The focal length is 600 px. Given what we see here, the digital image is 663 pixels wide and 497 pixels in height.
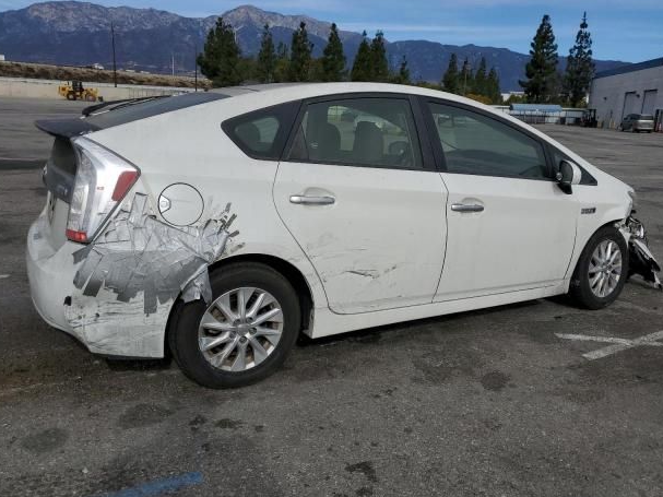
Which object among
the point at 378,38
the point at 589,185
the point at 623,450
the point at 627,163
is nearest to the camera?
the point at 623,450

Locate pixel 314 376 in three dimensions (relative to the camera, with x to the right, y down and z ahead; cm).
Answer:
(-10, 75, 353)

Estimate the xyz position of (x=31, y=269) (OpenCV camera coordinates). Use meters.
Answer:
(-1.61, 0.11, 3.22)

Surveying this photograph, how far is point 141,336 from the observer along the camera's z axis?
2.99m

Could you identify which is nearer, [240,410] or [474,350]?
[240,410]

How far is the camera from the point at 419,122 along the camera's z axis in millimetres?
3695

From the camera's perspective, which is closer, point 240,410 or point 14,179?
point 240,410

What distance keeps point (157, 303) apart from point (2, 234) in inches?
169

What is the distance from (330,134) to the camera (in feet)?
11.2

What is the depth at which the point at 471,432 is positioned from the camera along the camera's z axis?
300 cm

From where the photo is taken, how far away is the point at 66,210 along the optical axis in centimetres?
303

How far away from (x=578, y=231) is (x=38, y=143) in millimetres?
14303

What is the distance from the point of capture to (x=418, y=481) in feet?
8.54

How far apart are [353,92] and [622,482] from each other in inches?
96.7

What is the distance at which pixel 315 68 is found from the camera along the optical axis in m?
75.5

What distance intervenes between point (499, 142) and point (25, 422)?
3285 millimetres

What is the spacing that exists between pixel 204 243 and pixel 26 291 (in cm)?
246

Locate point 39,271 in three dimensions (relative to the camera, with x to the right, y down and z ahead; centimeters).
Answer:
(-150, 12, 308)

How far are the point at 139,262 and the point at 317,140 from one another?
1171 millimetres

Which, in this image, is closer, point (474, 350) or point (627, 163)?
point (474, 350)

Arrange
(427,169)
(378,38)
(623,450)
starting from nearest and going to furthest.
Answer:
(623,450), (427,169), (378,38)

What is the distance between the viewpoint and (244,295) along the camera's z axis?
3.16 m

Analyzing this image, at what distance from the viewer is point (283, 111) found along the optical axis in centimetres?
329
